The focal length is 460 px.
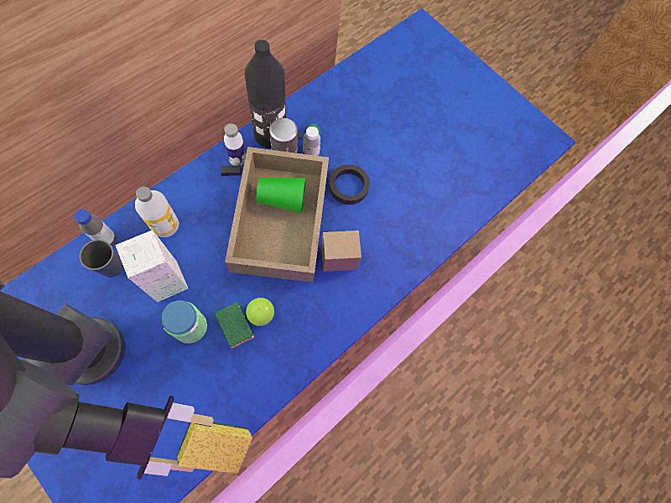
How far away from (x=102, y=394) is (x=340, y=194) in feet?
2.301

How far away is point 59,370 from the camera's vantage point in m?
0.854

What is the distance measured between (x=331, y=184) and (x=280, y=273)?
272mm

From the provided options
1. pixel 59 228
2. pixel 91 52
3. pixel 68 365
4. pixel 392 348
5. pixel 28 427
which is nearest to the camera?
pixel 392 348

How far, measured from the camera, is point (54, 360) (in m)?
0.826

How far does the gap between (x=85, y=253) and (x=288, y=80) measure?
3.850 feet

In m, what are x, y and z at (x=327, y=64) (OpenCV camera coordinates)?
(-0.034, -0.806, 1.992)

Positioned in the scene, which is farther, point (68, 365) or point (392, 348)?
point (68, 365)

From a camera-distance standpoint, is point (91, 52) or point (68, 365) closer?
point (68, 365)

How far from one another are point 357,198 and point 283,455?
30.92 inches

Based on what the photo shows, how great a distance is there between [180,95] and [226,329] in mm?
875

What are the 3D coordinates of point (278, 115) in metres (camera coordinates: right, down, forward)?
(-0.137, -0.325, 1.099)

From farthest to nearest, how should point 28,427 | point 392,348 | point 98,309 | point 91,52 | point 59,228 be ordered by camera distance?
point 59,228
point 91,52
point 98,309
point 28,427
point 392,348

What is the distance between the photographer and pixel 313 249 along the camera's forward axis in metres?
1.050

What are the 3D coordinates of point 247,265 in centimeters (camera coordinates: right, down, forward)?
(-19.5, 3.1, 102.7)

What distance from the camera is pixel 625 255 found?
82.19 inches

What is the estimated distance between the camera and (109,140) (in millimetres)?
1435

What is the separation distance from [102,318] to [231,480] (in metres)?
0.928

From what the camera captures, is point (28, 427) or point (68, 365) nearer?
point (28, 427)

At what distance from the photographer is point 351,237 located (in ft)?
3.443

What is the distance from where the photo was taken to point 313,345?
105.1cm

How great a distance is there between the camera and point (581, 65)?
7.806 feet

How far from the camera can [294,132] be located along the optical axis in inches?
43.15
